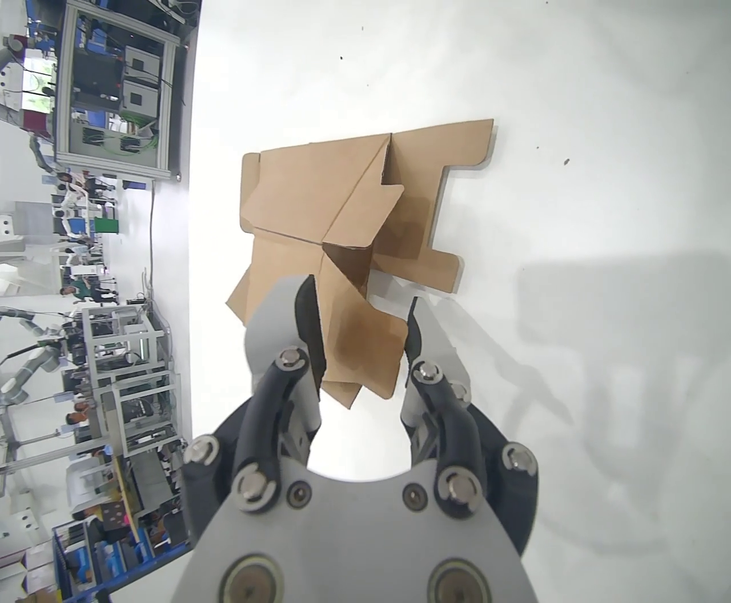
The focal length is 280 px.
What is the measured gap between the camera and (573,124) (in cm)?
9.9

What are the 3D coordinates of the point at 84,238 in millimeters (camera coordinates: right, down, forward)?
(-6325, -1543, 5953)

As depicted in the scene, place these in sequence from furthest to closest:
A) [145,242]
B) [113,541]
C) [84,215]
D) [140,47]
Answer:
[84,215]
[145,242]
[113,541]
[140,47]

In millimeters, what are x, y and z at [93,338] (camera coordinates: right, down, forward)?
(-2974, 379, 2916)

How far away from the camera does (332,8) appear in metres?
0.181

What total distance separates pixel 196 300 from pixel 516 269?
1.557ft

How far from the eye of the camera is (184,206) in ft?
8.016

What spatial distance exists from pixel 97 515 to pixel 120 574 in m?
1.360

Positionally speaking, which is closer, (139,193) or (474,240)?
(474,240)

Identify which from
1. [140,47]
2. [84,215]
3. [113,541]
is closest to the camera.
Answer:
[140,47]

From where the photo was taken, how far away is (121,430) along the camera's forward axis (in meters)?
2.967

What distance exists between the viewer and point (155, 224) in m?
3.264

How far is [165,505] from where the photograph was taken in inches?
118.09

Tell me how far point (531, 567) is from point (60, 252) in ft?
28.762

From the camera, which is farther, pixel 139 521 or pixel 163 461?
pixel 163 461

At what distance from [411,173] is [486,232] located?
0.180ft

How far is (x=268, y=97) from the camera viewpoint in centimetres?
24.9

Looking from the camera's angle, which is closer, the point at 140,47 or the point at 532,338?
the point at 532,338

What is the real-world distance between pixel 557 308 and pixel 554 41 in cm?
10.9

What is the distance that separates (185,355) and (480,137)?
11.584 feet

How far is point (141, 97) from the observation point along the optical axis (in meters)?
2.093

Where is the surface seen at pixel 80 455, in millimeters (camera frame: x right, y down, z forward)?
(-3491, 1894, 3141)

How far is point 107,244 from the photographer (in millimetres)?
6349
